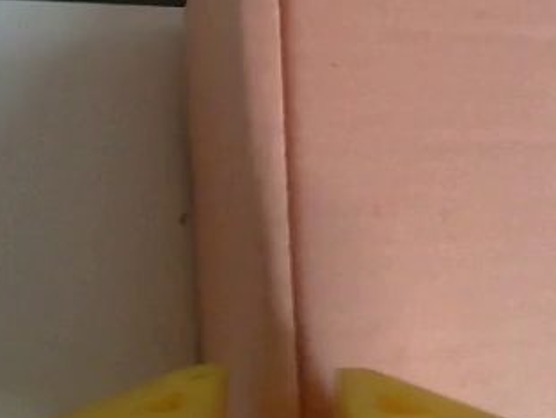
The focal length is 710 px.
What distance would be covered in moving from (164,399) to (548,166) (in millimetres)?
76

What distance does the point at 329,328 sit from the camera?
10.0 cm

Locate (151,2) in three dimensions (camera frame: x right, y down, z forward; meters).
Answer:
(-0.024, -0.040, 0.133)

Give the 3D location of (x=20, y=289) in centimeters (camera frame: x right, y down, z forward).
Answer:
(-3.9, 1.2, 10.8)

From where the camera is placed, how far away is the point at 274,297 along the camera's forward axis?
0.322ft

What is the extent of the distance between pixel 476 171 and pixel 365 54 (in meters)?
0.028

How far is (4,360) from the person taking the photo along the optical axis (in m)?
0.106

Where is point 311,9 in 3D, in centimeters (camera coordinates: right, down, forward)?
(0.5, -2.9, 10.1)

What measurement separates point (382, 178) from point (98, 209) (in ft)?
0.159

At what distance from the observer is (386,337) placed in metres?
0.104

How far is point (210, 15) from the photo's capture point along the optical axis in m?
0.113

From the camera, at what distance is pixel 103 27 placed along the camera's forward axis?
0.124 m

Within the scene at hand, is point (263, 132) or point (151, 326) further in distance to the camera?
point (151, 326)

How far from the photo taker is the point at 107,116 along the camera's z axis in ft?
0.403

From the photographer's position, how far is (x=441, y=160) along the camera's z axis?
11.1 cm

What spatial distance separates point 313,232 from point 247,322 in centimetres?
1.7

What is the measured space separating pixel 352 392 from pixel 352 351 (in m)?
0.017

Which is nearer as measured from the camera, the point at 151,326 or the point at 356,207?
the point at 356,207

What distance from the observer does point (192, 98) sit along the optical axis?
0.127 meters

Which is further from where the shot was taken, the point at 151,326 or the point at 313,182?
the point at 151,326
